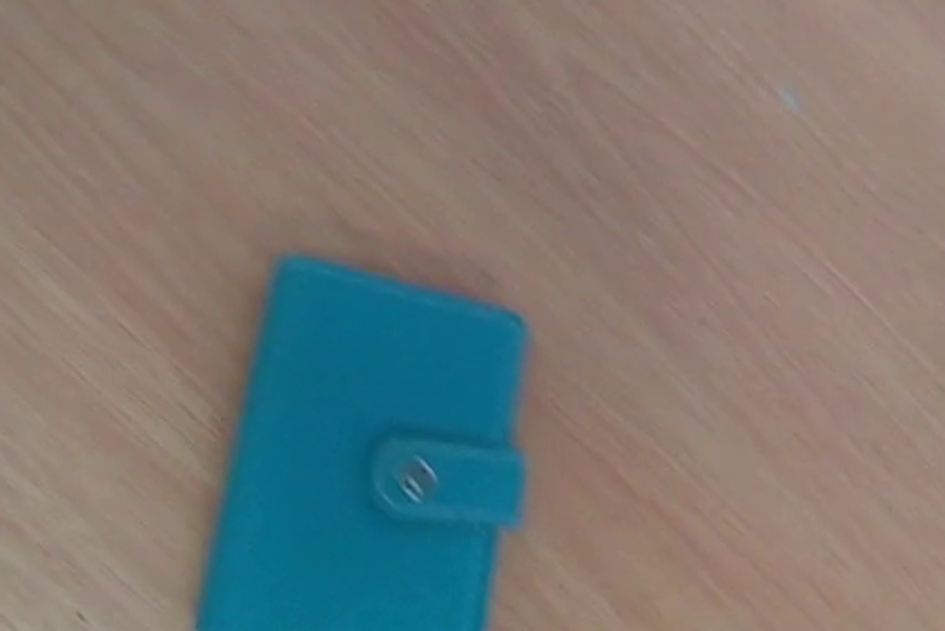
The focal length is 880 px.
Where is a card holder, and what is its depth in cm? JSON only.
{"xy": [364, 476], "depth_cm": 22.8}
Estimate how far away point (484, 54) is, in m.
0.282
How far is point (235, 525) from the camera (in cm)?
22.1
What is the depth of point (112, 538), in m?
0.230
